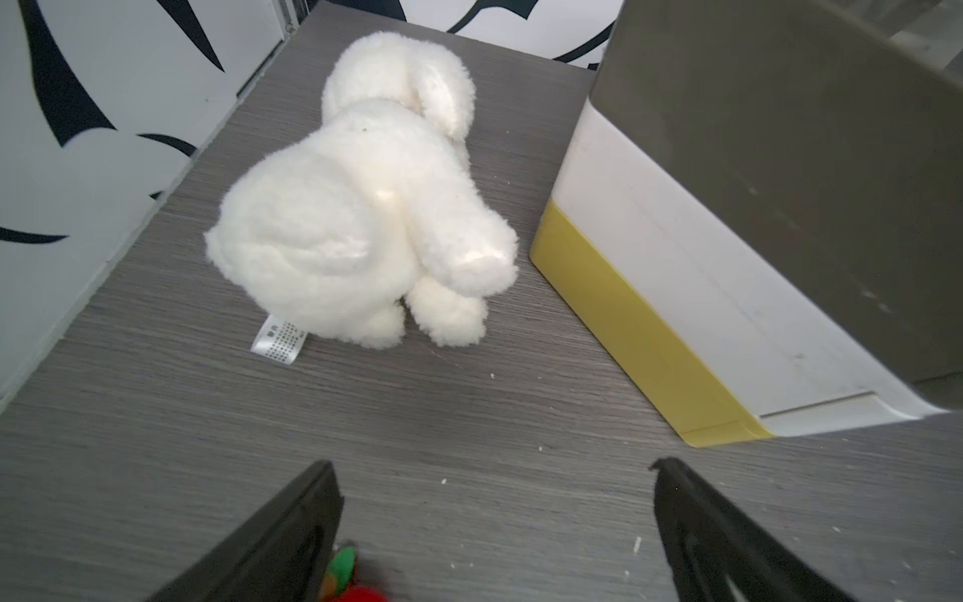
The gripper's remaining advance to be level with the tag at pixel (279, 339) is 12cm.
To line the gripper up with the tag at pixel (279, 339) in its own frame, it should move 14cm left and 4cm down.
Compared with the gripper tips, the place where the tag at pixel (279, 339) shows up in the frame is higher.
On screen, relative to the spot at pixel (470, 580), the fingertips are higher.
